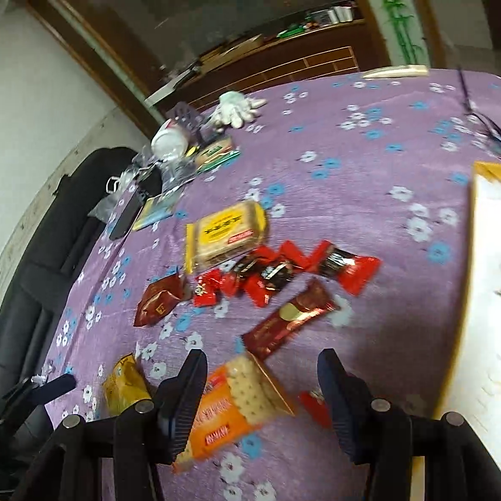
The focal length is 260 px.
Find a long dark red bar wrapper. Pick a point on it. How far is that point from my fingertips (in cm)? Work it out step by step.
Where the fingertips would meet: pixel (264, 358), depth ≈ 12.9 cm
Long dark red bar wrapper: pixel (289, 323), depth ≈ 20.6 cm
Forward = object depth − fingertip depth = 20.6 − 12.9 = 7.7 cm
Right of the fingertips ≈ 2.0 cm
Down from the fingertips ≈ -0.7 cm
Straight-line distance = √(forward² + right² + down²) = √(7.7² + 2.0² + (-0.7)²) = 8.0 cm
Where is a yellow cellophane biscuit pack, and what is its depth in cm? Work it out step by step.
Pixel: (225, 234)
Edges: (184, 253), (266, 215)
Apparent size = √((266 − 184)² + (253 − 215)²) = 90 px
Actual size ≈ 10.7 cm
Distance = focal length × actual size ÷ apparent size = 260 × 10.7 ÷ 90 = 30.9 cm
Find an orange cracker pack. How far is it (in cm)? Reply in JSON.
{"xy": [230, 417], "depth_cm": 18.0}
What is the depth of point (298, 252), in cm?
23.9
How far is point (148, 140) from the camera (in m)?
1.545
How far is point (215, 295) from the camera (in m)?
0.260
